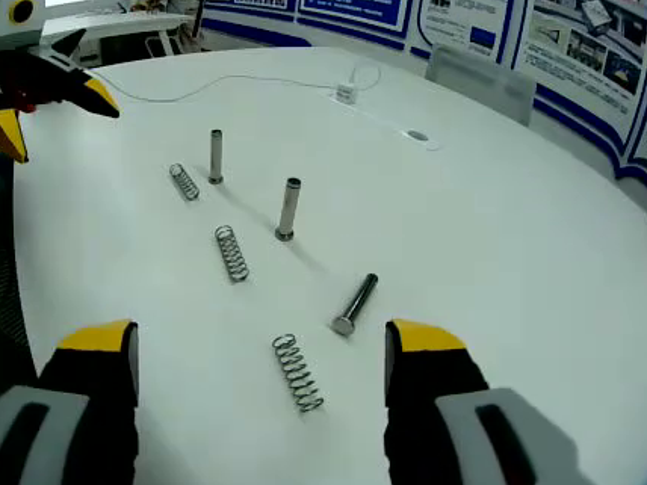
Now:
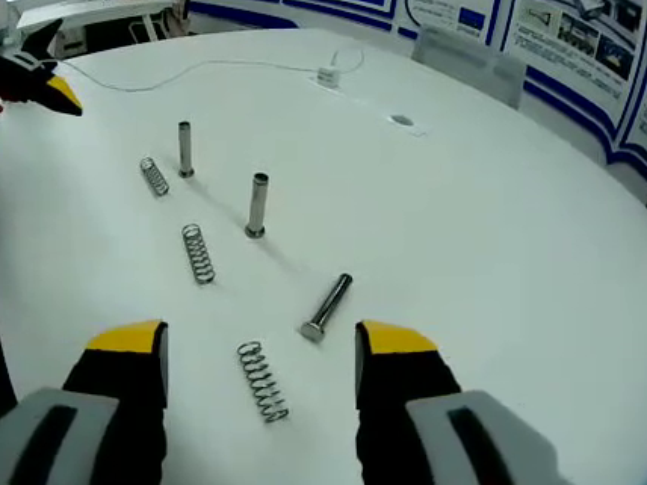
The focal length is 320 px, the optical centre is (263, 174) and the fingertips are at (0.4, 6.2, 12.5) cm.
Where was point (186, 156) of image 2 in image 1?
[217, 163]
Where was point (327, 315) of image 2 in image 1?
[356, 311]
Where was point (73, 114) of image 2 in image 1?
[109, 116]
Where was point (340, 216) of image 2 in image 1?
[363, 222]
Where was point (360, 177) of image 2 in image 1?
[380, 187]
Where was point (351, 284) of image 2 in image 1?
[377, 284]
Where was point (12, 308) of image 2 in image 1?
[38, 304]
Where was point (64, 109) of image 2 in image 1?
[101, 111]
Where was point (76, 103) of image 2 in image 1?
[113, 105]
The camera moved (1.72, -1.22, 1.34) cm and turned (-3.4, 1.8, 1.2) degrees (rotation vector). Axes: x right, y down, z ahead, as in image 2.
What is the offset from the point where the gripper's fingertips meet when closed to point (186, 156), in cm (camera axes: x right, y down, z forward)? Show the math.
Match in image 1: (217, 163)
Lens distortion: small
With the camera's turn undone = (217, 163) rotated by (3.4, -1.8, -1.2) degrees = (206, 145)
Parallax in x = 206 - 186 = 20 px
Pixels from centre = 206 - 263 = -57 px
Depth = (focal length * move right - pixels from centre * move ahead) / parallax = (320 * 1.72 - (-57) * 1.34) / 20 = (550.4 - (-76.38)) / 20 = 626.78 / 20 = 31.3 cm
Right of the camera ≈ -7.6 cm
Down from the camera ≈ -1.9 cm
Offset = (right, down, depth) - fingertips = (-7.6, -1.9, 31.3) - (0.4, 6.2, 12.5) = (-8.0, -8.1, 18.8) cm
Between the fingers? no
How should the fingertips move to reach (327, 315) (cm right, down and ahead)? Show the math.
Match in image 1: (356, 311)
Lens distortion: large, but it mostly cancels out here
With the camera's turn undone = (356, 311) rotated by (3.4, -1.8, -1.2) degrees = (346, 286)
Parallax in y = 286 - 315 = -29 px
Pixels from centre = 286 - 174 = 112 px
Depth = (focal length * move down - pixels from centre * move ahead) / parallax = (320 * (-1.22) - 112 * 1.34) / (-29) = (-390.4 - 150.08) / (-29) = -540.48 / (-29) = 18.6 cm
Right of the camera ≈ 4.1 cm
Down from the camera ≈ 8.9 cm
Offset = (right, down, depth) - fingertips = (4.1, 8.9, 18.6) - (0.4, 6.2, 12.5) = (3.7, 2.7, 6.1) cm
Between the fingers? no
